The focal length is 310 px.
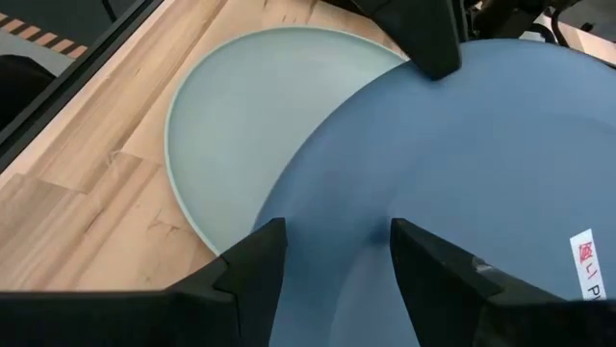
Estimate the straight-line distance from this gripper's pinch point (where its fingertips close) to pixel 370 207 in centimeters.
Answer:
1.3

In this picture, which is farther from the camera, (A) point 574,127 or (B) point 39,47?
(B) point 39,47

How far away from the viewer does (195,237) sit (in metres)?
0.200

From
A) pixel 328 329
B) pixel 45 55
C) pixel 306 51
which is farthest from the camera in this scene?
pixel 45 55

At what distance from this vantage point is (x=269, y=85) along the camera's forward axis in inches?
10.85

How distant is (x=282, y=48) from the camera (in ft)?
0.990

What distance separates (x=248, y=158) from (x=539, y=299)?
0.659 ft

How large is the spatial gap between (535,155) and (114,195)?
231 millimetres

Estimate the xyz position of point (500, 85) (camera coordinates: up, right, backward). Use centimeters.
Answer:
(3.3, 7.0, -11.4)

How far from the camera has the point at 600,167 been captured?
12.4 cm

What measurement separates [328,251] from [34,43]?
5.034ft

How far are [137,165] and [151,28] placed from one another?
0.468 feet

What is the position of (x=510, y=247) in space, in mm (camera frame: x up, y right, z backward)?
(-29, 81, -125)

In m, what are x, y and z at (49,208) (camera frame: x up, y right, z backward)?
(-0.021, -0.159, -0.189)

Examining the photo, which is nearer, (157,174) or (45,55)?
(157,174)

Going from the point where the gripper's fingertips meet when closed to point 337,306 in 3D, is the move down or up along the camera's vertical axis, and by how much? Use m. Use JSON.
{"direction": "down", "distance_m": 0.029}

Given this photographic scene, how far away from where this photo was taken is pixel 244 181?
0.224 m

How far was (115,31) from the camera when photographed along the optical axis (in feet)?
0.882

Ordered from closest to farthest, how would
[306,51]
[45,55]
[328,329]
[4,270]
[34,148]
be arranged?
1. [328,329]
2. [4,270]
3. [34,148]
4. [306,51]
5. [45,55]

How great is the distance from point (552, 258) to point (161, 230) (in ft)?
0.679

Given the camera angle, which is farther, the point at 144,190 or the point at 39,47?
the point at 39,47

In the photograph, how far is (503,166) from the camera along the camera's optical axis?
119 millimetres

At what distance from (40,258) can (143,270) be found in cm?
5.6

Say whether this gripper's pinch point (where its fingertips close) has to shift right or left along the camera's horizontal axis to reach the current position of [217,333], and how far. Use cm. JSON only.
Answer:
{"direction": "left", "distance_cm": 2.5}

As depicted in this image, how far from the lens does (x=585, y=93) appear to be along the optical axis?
118 mm

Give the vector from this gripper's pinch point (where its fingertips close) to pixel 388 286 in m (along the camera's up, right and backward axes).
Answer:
(-0.023, 0.019, -0.006)

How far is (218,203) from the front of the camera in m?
0.212
